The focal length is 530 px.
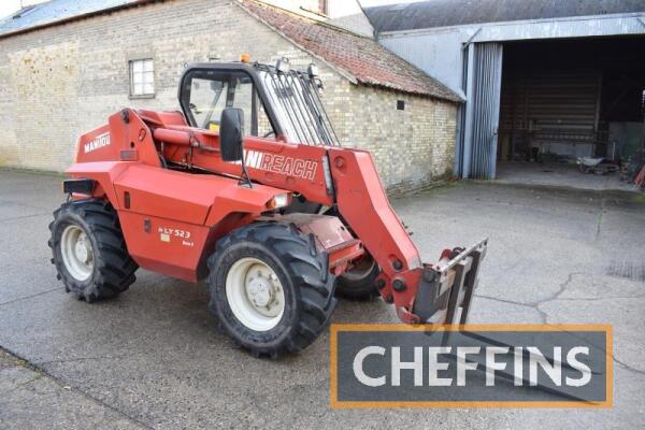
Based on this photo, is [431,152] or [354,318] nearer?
[354,318]

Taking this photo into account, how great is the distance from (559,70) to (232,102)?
2157cm

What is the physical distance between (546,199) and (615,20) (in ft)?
18.2

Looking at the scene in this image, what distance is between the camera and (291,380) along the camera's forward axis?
3.64m

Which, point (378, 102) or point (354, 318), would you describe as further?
point (378, 102)

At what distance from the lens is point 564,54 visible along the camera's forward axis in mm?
22031

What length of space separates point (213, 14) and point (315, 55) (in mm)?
2980

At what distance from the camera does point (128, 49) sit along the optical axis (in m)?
13.5

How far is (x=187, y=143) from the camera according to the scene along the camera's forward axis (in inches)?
180

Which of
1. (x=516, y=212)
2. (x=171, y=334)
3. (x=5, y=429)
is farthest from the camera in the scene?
(x=516, y=212)

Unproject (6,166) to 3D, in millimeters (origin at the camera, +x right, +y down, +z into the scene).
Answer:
(-10774, -1670, 18125)

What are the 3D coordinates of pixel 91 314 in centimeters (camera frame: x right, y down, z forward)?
(-205, 88, 471)

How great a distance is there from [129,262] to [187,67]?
188cm

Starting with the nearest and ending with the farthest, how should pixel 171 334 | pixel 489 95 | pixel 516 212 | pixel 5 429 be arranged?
pixel 5 429
pixel 171 334
pixel 516 212
pixel 489 95

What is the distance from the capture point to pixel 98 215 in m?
4.82

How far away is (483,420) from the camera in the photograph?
3197 millimetres

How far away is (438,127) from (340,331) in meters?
10.8

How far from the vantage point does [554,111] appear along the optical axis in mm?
22797

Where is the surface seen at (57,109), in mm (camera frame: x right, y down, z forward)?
(-7852, -3137, 15727)

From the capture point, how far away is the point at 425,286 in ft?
11.7

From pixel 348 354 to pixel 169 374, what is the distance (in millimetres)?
1316

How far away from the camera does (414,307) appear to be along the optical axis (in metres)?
3.64

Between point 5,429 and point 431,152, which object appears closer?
point 5,429
